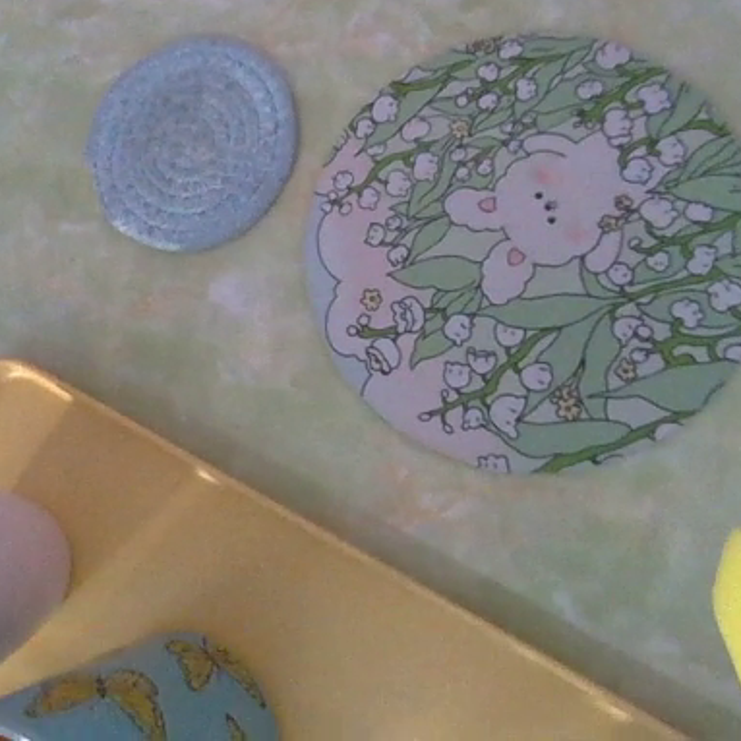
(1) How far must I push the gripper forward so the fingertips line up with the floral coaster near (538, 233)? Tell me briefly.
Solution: Around 21.1 centimeters to go.
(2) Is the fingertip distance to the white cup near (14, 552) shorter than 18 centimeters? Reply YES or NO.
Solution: NO
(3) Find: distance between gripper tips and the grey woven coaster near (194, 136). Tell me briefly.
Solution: About 28.6 centimeters.
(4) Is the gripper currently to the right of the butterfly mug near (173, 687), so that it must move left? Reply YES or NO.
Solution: YES
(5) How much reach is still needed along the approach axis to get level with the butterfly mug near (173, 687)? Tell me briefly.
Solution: That'd be 9.9 centimeters.
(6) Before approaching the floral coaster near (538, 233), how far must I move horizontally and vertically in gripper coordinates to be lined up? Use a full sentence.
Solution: It's 8.3 centimeters to the right and 3.8 centimeters down in the gripper's frame.
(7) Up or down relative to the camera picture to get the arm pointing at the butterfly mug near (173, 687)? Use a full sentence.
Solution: Shift down, then it points at the butterfly mug near (173, 687).
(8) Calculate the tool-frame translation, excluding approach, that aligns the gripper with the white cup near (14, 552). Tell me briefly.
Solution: Shift 12.1 centimeters to the left and 14.3 centimeters down.
